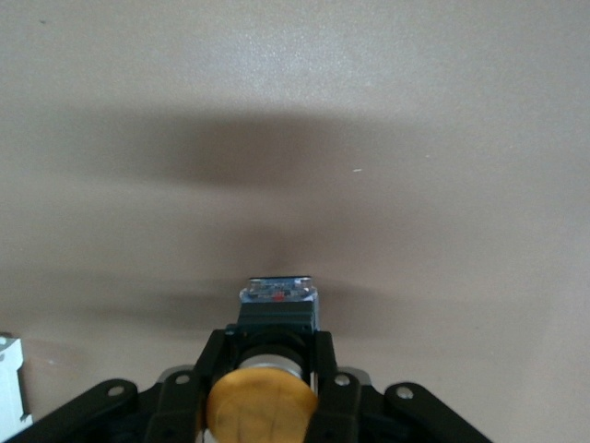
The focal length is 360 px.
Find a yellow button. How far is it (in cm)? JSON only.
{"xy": [263, 403], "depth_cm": 10.9}
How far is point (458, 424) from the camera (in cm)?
9.5
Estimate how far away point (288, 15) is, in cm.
14.9
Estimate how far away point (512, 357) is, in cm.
20.3
